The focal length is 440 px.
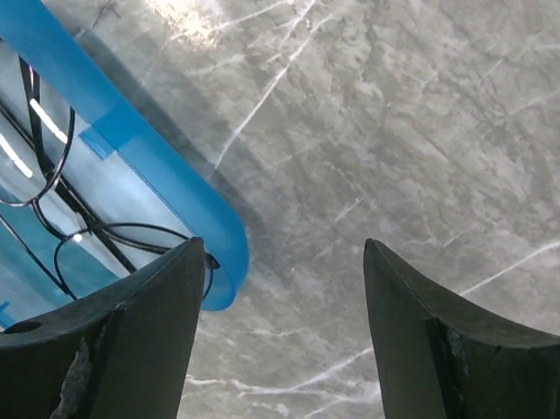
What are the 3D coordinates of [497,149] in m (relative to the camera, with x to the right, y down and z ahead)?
(0.108, -0.030, 0.209)

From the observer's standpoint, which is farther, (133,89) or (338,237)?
(338,237)

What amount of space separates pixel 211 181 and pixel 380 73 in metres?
0.092

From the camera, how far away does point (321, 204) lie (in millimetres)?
210

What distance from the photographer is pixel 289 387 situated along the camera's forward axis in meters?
0.238

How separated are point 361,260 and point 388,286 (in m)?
0.115

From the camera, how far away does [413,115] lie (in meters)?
0.201

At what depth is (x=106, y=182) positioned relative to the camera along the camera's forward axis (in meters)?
0.200

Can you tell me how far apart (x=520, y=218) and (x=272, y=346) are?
146 mm

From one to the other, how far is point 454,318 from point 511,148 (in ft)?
0.532

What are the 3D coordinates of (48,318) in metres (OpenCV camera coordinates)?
(-0.044, 0.021, 0.084)

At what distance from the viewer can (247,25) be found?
18.6 centimetres

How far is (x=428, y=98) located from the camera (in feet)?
0.655

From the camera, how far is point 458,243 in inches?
8.72

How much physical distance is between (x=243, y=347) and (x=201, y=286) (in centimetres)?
9.6

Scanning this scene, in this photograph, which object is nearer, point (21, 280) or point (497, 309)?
point (21, 280)

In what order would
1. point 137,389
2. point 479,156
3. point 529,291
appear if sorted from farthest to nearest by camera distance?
point 529,291 → point 479,156 → point 137,389

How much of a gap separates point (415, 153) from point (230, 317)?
123 mm

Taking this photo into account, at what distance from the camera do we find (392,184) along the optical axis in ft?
0.690

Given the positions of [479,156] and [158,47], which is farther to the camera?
[479,156]

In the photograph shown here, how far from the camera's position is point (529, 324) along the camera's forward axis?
23.9cm

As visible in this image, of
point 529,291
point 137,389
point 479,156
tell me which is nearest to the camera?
point 137,389

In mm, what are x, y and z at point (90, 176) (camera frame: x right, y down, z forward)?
(-86, -15, 199)
